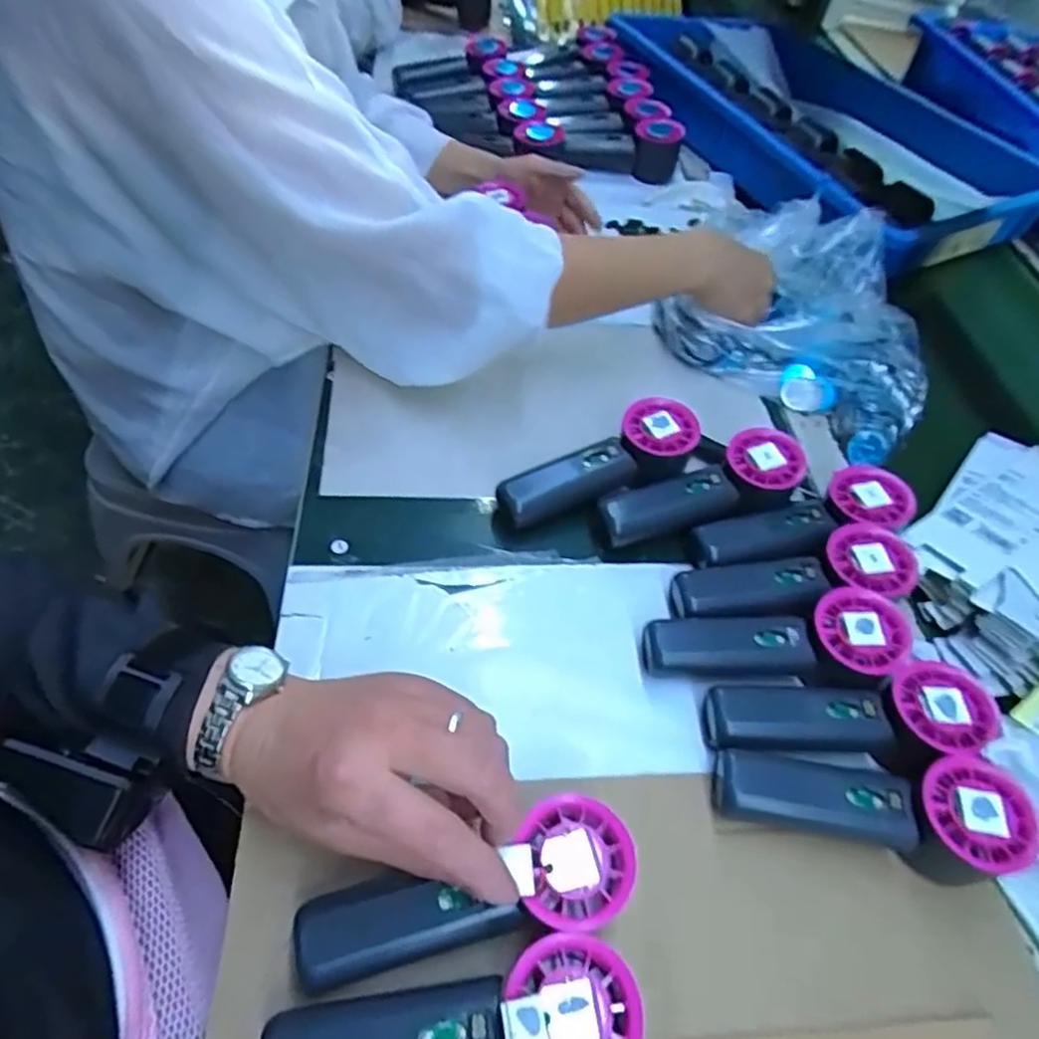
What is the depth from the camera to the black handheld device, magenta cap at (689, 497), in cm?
48.7
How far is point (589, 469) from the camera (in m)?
0.465
